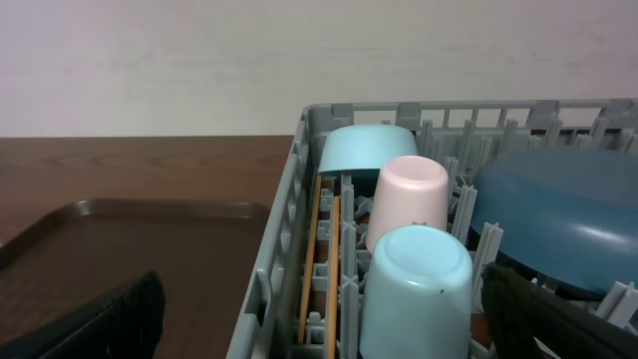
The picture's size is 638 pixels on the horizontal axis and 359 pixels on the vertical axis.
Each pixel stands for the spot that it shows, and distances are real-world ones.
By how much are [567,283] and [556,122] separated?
28.6 cm

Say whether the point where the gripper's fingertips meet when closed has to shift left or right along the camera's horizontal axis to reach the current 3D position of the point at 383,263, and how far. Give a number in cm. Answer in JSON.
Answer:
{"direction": "right", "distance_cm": 3.9}

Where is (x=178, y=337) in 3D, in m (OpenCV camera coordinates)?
(-0.115, 0.134, 0.269)

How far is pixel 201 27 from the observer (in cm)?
54.8

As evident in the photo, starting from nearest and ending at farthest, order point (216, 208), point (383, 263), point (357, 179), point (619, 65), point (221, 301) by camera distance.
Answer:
point (383, 263) < point (221, 301) < point (357, 179) < point (216, 208) < point (619, 65)

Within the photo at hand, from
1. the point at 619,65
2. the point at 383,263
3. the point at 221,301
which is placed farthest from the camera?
the point at 619,65

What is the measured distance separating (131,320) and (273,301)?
0.14 m

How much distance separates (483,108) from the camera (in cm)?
44.0

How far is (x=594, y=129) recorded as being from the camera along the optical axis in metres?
0.42

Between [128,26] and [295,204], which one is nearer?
[295,204]

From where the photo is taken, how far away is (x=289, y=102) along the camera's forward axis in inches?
23.45

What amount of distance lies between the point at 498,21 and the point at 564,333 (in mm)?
568

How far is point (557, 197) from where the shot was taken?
0.25 metres

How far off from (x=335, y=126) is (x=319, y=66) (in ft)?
0.48

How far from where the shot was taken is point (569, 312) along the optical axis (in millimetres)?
69

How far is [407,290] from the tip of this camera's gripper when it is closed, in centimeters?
9.9

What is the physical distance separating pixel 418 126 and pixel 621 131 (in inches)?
9.94

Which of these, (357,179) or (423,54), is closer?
(357,179)

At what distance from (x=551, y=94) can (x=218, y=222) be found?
1.893 feet

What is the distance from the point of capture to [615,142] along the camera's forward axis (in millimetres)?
405

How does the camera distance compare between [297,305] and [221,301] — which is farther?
[221,301]

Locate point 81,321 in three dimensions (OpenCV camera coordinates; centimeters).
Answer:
(-4.7, 2.9, 6.4)

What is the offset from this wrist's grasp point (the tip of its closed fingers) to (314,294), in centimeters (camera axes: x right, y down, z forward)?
(-0.1, 6.9, 19.2)

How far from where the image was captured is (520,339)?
3.13 inches

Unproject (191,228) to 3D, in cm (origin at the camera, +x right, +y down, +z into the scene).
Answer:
(-15.1, 6.2, 39.1)

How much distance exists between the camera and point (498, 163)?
31.3cm

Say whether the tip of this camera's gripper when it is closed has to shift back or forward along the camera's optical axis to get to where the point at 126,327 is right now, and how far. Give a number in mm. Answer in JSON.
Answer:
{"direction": "back", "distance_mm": 17}
